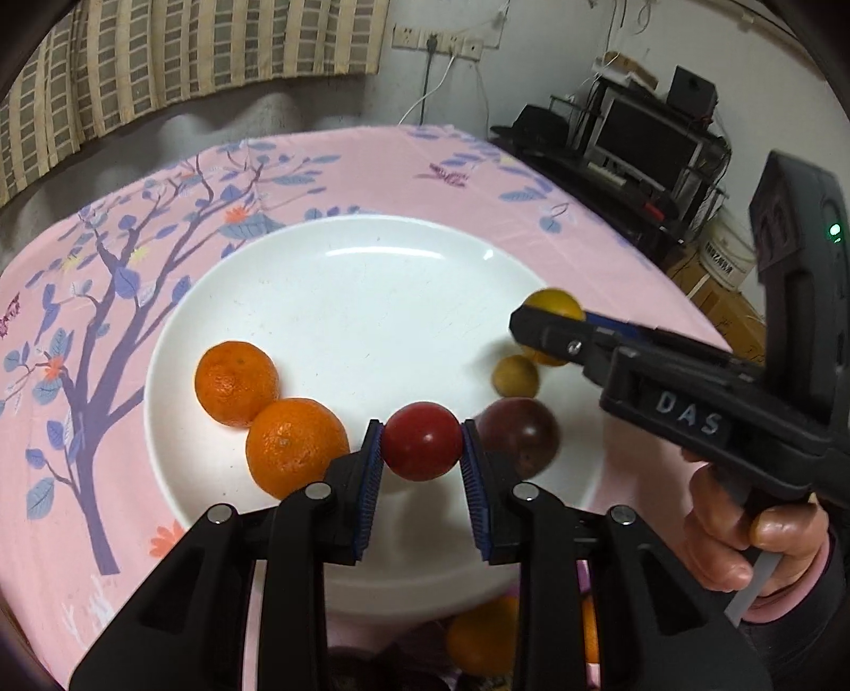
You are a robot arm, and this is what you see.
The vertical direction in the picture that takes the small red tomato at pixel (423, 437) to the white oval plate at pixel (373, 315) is up.
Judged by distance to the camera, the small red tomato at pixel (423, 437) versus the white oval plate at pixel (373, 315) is closer.
